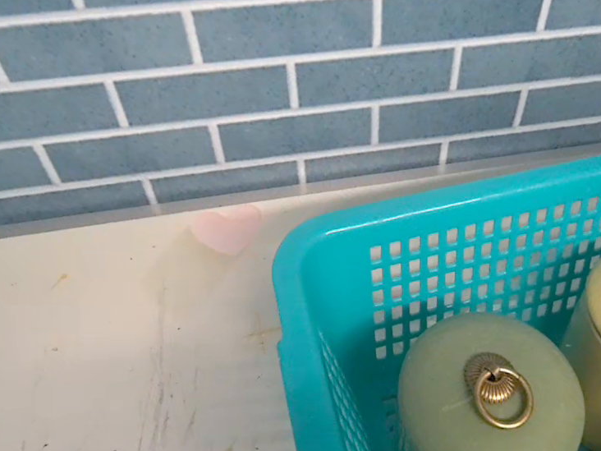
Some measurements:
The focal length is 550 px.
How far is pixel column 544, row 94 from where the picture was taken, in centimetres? Its depth is about 43.9 cm.
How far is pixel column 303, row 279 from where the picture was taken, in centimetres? Its depth is about 25.9 cm.
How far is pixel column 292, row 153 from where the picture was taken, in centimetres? Its depth is about 46.3 cm.
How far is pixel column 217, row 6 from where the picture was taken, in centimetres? Its depth is about 37.5 cm.
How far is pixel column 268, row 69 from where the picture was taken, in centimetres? Its depth is about 40.9 cm.
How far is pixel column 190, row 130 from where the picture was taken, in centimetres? Its depth is about 44.0 cm.
